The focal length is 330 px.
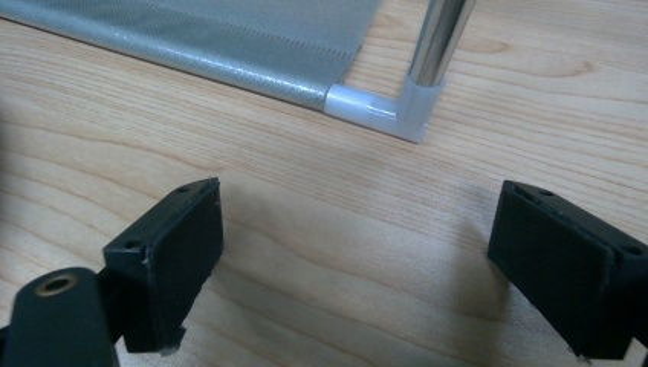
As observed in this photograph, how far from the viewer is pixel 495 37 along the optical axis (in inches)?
5.82

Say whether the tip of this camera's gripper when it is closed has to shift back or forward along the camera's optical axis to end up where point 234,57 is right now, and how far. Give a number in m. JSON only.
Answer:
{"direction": "forward", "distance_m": 0.020}

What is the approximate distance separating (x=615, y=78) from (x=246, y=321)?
170 mm

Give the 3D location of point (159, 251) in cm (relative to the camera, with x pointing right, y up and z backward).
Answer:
(-3.0, -1.3, -6.1)

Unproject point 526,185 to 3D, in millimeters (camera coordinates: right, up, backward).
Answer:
(50, -1, -82)

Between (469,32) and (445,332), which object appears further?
(469,32)

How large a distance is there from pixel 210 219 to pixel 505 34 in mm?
149

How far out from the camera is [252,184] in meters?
0.114

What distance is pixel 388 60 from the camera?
14.0cm

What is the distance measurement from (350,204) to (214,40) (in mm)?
91

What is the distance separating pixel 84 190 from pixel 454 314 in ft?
0.410

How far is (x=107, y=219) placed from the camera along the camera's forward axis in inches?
4.22

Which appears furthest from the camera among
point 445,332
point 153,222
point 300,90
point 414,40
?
point 414,40

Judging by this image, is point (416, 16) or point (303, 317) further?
point (416, 16)

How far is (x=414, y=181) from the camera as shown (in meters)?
0.114

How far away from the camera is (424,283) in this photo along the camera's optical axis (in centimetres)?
9.9

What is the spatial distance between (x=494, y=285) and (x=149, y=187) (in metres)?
0.115

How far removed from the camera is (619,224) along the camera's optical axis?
4.24 inches

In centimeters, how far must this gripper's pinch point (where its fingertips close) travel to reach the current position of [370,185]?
0.9

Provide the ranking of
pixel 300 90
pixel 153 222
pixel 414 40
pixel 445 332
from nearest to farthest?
pixel 153 222 → pixel 445 332 → pixel 300 90 → pixel 414 40

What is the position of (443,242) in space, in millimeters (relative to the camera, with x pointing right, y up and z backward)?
(38, -19, -104)

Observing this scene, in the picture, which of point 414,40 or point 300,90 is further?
point 414,40

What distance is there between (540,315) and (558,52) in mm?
114

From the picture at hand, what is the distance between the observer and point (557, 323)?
6.9 centimetres

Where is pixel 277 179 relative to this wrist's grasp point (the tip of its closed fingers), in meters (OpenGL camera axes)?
(-0.025, 0.008, -0.002)

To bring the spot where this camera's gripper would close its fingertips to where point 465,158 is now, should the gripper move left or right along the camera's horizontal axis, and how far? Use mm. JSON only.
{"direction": "right", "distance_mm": 42}

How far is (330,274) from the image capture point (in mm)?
100
